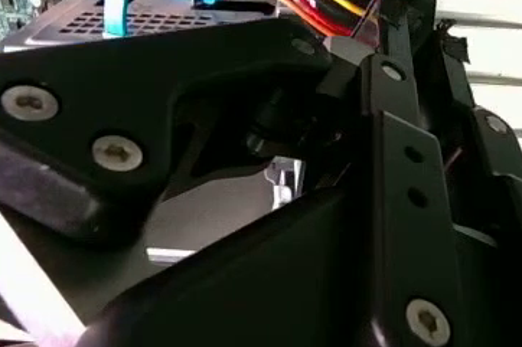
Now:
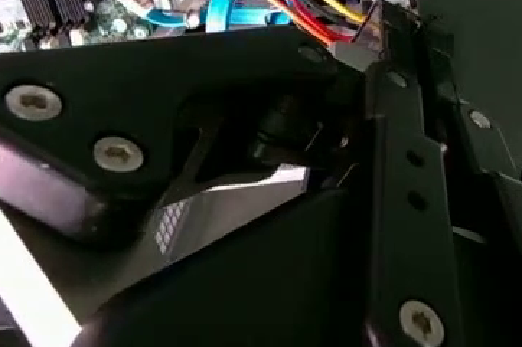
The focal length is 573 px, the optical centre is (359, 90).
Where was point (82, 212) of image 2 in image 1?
on the gripper
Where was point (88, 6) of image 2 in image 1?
out of view
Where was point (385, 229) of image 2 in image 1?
on the gripper
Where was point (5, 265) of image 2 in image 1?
on the gripper
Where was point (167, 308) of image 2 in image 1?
on the gripper
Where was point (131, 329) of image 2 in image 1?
on the gripper
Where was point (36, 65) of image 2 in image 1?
on the gripper
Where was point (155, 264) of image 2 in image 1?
on the gripper
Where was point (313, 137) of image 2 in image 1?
on the gripper
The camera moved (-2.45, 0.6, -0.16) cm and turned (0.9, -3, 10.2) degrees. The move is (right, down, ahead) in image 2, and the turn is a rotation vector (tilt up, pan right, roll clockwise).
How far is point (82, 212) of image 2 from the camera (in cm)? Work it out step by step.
Match in image 1: it moves with the camera, so can't triangulate
Depth: about 6.6 cm
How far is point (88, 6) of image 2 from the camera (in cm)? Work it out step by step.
Match in image 1: out of view, so can't triangulate
Depth: about 32.9 cm
